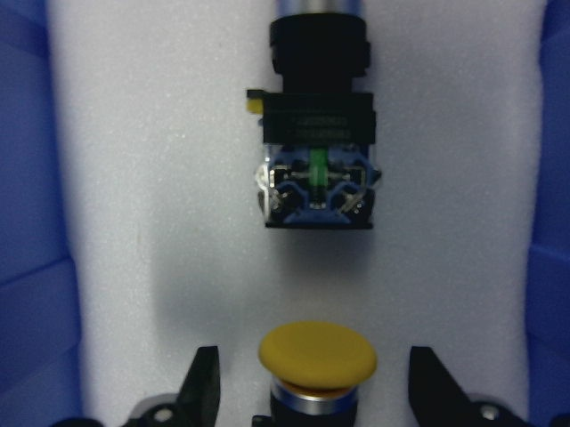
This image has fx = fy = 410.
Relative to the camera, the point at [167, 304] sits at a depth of 15.6 centimetres.
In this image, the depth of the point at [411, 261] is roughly 15.2 centimetres.
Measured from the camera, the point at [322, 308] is 15.5 centimetres away.
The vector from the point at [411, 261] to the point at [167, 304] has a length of 9.2 centimetres.
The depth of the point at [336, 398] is 12.6 centimetres.
